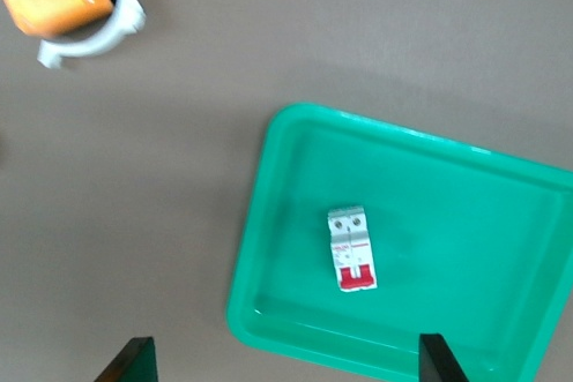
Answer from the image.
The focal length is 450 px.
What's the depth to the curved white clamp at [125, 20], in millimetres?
Approximately 420mm.
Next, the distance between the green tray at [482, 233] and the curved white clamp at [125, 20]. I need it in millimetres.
roughly 412mm
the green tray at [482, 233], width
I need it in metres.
My estimate is 0.33m.
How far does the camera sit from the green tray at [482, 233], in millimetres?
464mm.
